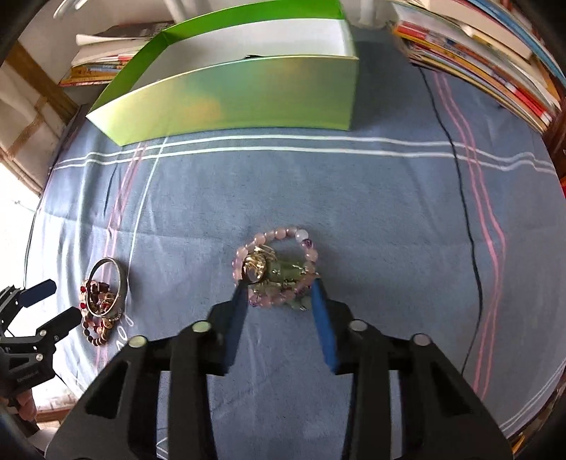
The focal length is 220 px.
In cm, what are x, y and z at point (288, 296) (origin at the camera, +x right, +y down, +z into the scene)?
(0.5, 4.1, 13.0)

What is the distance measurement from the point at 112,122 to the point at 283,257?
233 millimetres

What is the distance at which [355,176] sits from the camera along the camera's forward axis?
0.154 metres

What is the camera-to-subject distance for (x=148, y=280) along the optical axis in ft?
0.507

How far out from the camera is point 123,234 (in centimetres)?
17.3

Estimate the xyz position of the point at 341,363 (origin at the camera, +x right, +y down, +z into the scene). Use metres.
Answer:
(0.021, 0.046, 0.063)

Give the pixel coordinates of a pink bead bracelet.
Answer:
(279, 233)

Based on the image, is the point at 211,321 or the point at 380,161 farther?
the point at 380,161

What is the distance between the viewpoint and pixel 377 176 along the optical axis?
151 millimetres

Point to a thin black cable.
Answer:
(466, 213)

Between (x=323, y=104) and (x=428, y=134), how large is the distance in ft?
0.350

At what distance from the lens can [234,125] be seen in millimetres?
180

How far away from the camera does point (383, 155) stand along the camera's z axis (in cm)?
15.5

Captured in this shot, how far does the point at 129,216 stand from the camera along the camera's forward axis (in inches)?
6.99

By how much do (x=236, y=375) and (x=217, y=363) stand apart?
8.2 cm

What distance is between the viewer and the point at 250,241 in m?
0.152

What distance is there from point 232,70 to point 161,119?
3.94 inches

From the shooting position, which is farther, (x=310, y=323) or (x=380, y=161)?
(x=380, y=161)
